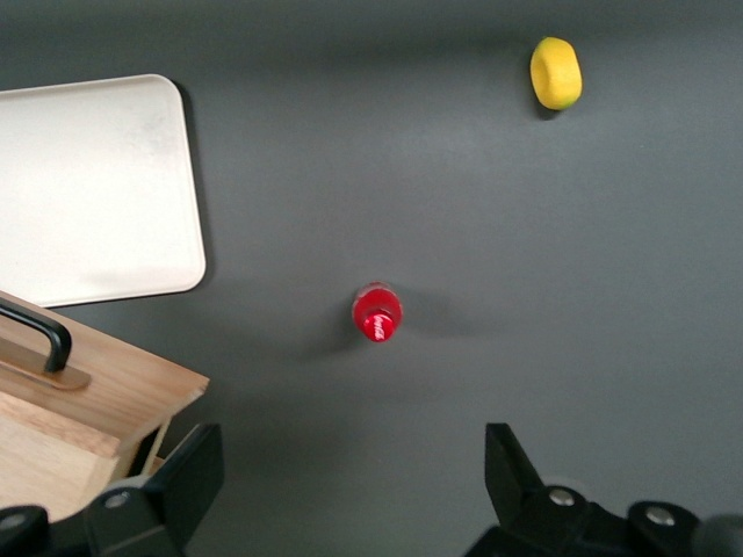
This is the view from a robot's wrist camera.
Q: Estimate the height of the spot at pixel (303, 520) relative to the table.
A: about 0 millimeters
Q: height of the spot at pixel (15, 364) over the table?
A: about 284 millimeters
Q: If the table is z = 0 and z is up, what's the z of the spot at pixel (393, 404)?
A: about 0 millimeters
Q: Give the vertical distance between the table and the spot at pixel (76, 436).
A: about 315 millimeters
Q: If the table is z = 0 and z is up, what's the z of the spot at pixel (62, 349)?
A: about 277 millimeters
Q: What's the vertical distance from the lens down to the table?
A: about 578 millimeters
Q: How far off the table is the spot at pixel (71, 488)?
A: about 280 millimeters
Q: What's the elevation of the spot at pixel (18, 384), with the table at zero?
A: about 302 millimeters
